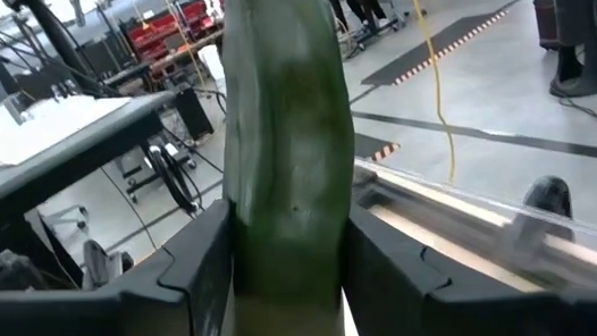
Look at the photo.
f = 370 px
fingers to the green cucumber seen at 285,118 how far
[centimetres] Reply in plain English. From the end effector fingertips to the green cucumber seen at 285,118 it is 3.4 centimetres.
